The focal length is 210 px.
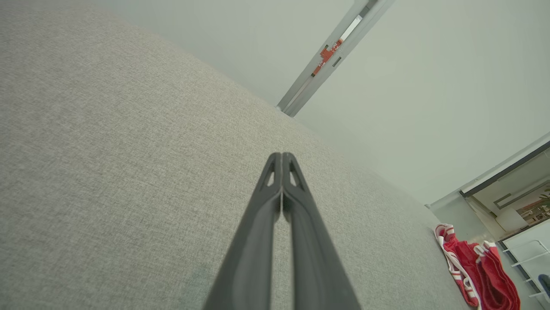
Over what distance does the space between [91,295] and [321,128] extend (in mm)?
783

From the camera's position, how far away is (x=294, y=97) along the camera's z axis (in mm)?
756

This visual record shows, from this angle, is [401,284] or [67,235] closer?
[67,235]

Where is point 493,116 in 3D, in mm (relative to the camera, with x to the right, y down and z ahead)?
(853, -125, 780)

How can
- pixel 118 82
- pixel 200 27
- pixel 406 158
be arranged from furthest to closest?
pixel 406 158 > pixel 200 27 > pixel 118 82

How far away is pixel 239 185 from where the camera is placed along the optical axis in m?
0.226

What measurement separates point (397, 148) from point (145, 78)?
3.044ft

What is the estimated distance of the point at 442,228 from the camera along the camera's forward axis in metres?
0.476

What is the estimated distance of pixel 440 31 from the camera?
611 millimetres

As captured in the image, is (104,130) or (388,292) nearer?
(104,130)

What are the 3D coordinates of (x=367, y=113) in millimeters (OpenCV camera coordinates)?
(345, -130, 783)

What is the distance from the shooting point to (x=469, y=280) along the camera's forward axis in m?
0.387

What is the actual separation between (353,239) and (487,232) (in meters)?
4.365

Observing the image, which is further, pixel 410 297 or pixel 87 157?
pixel 410 297

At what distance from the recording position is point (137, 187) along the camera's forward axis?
0.165 meters

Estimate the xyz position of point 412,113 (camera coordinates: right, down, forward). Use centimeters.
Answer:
(51.6, -13.2, 77.9)

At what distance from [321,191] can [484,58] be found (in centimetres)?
79.8

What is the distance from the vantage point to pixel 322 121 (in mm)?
804

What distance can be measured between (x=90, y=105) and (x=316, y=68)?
0.633 m

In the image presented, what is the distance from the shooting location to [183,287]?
14.4 centimetres

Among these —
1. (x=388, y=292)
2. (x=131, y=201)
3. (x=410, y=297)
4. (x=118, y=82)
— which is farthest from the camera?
(x=410, y=297)

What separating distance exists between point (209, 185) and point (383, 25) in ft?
2.242

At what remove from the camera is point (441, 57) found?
0.656 metres
